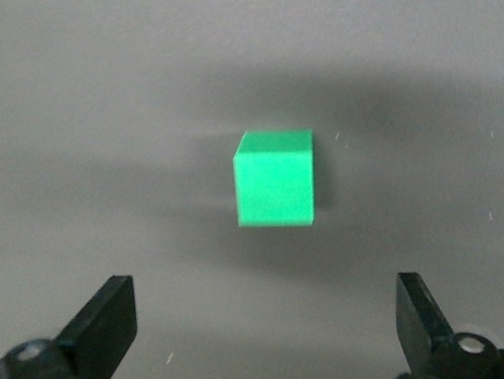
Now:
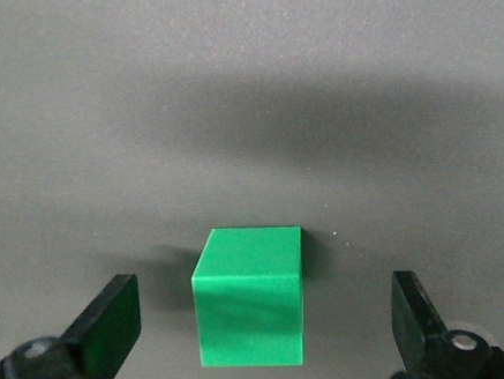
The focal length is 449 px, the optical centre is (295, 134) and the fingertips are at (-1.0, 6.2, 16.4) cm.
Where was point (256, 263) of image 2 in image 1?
[280, 146]
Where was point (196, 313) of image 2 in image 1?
[236, 180]
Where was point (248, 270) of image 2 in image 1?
[275, 149]
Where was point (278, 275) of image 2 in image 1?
[297, 153]
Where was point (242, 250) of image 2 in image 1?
[270, 141]
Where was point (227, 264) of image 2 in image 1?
[259, 146]
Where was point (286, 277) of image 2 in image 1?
[302, 156]
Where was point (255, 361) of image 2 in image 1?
[278, 218]
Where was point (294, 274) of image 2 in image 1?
[308, 154]
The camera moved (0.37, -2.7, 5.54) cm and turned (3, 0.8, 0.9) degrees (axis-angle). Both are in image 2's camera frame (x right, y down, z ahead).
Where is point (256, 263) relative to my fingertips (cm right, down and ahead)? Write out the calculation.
Same point in image 1: (280, 146)
Lens distortion: small
Corrected for the turn = (280, 146) rotated by (-3, -0.8, -0.9) degrees = (274, 170)
Shift in y = 170 − 263 = -93 px
Pixels from centre = 170 − 134 = 36 px
Depth = (focal length × move down − pixels from centre × move ahead) / shift = (449 × (-2.7) − 36 × 5.54) / (-93) = (-1212.3 − 199.44) / (-93) = -1411.74 / (-93) = 15.2 cm
Right of the camera = (x − centre x) × depth / focal length = (256 − 295) × 15.2 / 449 = -1.3 cm
Down from the camera = (y − centre y) × depth / focal length = (263 − 134) × 15.2 / 449 = 4.4 cm
Offset = (right, down, depth) − fingertips = (-1.3, 4.4, 15.2) − (-1.0, 6.2, 16.4) = (-0.3, -1.8, -1.2) cm
Would the fingertips close on that exact spot? no
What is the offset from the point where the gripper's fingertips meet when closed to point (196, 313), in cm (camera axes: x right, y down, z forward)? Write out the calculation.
Same point in image 1: (236, 180)
Lens distortion: small
Corrected for the turn = (236, 180) rotated by (-3, -0.8, -0.9) degrees = (230, 205)
Shift in y = 205 − 313 = -108 px
Pixels from centre = 205 − 134 = 71 px
Depth = (focal length × move down − pixels from centre × move ahead) / shift = (449 × (-2.7) − 71 × 5.54) / (-108) = (-1212.3 − 393.34) / (-108) = -1605.64 / (-108) = 14.9 cm
Right of the camera = (x − centre x) × depth / focal length = (196 − 295) × 14.9 / 449 = -3.3 cm
Down from the camera = (y − centre y) × depth / focal length = (313 − 134) × 14.9 / 449 = 5.9 cm
Offset = (right, down, depth) − fingertips = (-3.3, 5.9, 14.9) − (-1.0, 6.2, 16.4) = (-2.3, -0.3, -1.5) cm
Would the fingertips close on that exact spot? maybe
